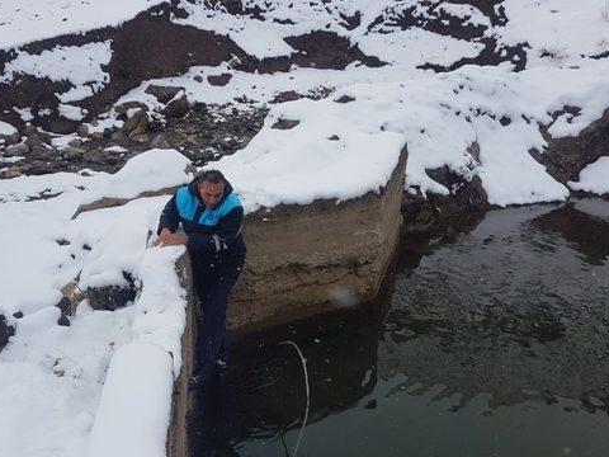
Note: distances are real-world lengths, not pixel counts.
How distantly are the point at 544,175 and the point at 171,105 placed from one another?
8.69 m

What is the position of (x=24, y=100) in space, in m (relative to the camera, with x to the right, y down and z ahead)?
(-6.47, -2.95, 12.51)

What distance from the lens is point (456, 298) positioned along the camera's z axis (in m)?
7.49

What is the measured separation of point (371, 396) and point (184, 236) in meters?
2.60

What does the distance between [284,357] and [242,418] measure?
3.42 ft

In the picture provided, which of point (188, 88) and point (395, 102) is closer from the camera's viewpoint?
point (395, 102)

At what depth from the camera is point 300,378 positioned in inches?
236

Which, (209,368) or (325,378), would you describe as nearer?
(209,368)

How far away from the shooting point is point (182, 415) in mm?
3995

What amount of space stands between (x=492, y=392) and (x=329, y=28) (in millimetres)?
16172

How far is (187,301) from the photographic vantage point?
14.9ft

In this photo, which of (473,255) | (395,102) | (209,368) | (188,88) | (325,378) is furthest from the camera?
(188,88)

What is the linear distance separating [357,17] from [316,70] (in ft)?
11.9

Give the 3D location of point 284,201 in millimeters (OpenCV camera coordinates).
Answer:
(-220, -301, 6156)

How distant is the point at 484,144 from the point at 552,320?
5446 millimetres

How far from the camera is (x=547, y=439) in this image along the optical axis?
17.2ft

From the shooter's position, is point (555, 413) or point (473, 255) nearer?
point (555, 413)

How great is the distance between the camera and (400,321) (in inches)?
276

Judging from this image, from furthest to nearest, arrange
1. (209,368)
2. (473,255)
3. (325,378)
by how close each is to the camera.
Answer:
(473,255) > (325,378) > (209,368)

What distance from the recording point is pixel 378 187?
6.80 meters

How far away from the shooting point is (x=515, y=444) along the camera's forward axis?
519 cm

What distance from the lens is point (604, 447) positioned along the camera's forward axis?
519 cm

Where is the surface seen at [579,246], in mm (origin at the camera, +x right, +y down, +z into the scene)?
(4355, 293, 9196)
